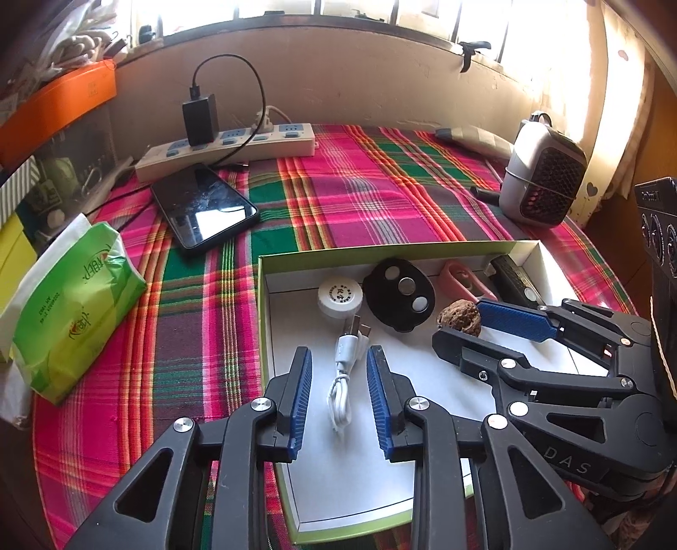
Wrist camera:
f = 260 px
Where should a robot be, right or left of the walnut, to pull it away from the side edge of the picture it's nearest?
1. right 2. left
2.
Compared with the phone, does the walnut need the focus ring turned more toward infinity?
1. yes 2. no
2.
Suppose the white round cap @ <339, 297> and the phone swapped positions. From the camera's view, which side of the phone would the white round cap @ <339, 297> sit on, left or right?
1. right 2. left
2.
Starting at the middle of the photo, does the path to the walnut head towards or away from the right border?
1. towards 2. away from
1.
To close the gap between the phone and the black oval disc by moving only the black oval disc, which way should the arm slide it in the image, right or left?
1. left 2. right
1.
